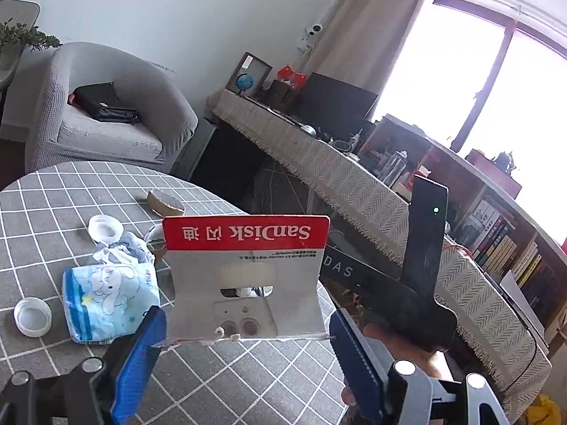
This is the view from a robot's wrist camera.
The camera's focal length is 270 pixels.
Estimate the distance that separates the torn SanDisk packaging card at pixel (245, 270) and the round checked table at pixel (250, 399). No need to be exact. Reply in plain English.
Roughly 6 in in a straight line.
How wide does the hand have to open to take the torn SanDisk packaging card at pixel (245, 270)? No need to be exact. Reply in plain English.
Close to 3 in.
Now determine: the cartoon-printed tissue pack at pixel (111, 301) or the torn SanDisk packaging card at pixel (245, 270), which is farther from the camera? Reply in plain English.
The cartoon-printed tissue pack, by depth.
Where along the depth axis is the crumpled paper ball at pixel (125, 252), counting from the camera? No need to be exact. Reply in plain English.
9 in from the camera.
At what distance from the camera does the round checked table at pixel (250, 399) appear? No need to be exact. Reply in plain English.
Maybe 8 in.
